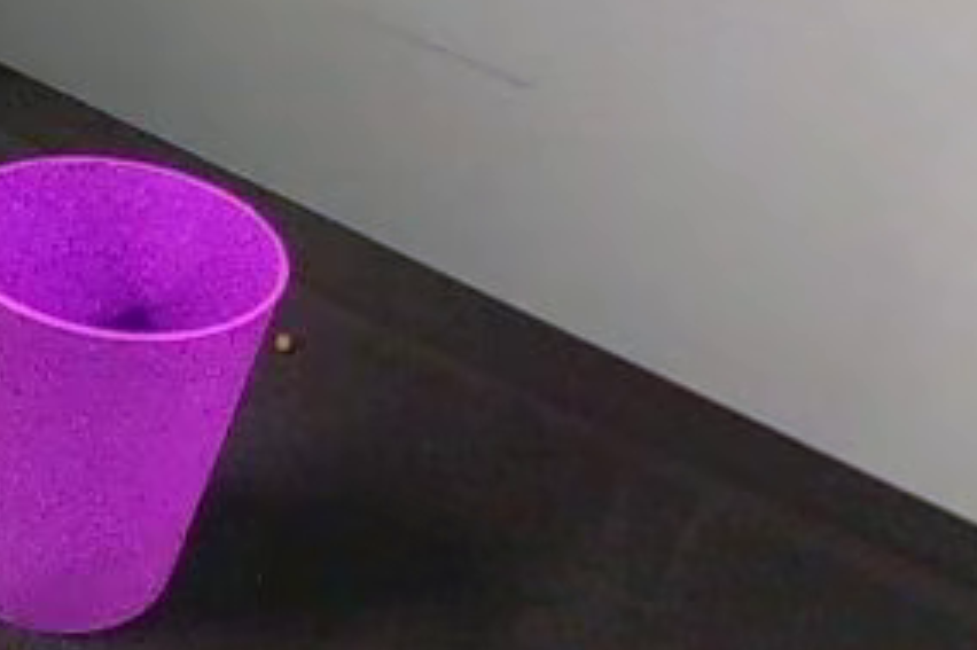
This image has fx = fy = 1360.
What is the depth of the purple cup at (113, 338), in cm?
27.8
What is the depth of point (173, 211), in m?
0.287
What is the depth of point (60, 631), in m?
0.273
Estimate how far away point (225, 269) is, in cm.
28.4
